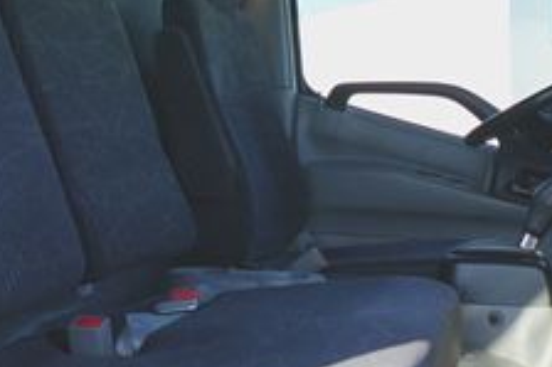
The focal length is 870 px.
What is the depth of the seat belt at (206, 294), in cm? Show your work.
Edge pixels: (115, 351), (321, 272)
Physical size ≈ 33.2 cm
Apparent size = sqrt((321 - 115)^2 + (351 - 272)^2) = 221 px
Depth = focal length * physical size / apparent size = 870 * 33.2 / 221 = 130.7 cm
